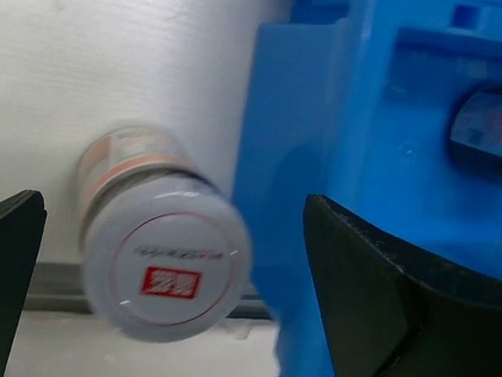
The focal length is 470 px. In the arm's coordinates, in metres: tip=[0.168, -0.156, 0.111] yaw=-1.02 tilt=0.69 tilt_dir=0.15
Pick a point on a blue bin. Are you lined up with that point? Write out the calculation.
Blue bin: pixel (357, 92)
Going straight down, the gripper lands at: (163, 193)
Gap right in the picture ≈ 0.056 m
Gap up in the picture ≈ 0.035 m
Picture right, in the arm's axes = (cos(yaw), sin(yaw)) = (cos(-1.02), sin(-1.02)) = (0.523, -0.852)
Picture up, in the arm's axes = (-sin(yaw), cos(yaw)) = (0.852, 0.523)
Move = gap right × picture right + gap up × picture up = 0.056 × (0.523, -0.852) + 0.035 × (0.852, 0.523) = (0.059, -0.029) m
Target = tip + move = (0.168, -0.156) + (0.059, -0.029) = (0.227, -0.185) m
Distance to move = √(0.059² + (-0.029)²) = 0.066 m
Lined up (within 0.02 m)? 0.066 ≥ 0.02, so no
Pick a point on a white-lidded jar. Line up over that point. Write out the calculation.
White-lidded jar: pixel (166, 242)
Going straight down, the gripper lands at: (163, 193)
Gap right in the picture ≈ -0.001 m
Gap up in the picture ≈ -0.016 m
Picture right, in the arm's axes = (cos(yaw), sin(yaw)) = (cos(-1.02), sin(-1.02)) = (0.523, -0.852)
Picture up, in the arm's axes = (-sin(yaw), cos(yaw)) = (0.852, 0.523)
Move = gap right × picture right + gap up × picture up = -0.001 × (0.523, -0.852) + (-0.016) × (0.852, 0.523) = (-0.014, -0.008) m
Target = tip + move = (0.168, -0.156) + (-0.014, -0.008) = (0.154, -0.164) m
Distance to move = √((-0.014)² + (-0.008)²) = 0.016 m
Lined up before moving (within 0.02 m)? 0.016 < 0.02, so yes
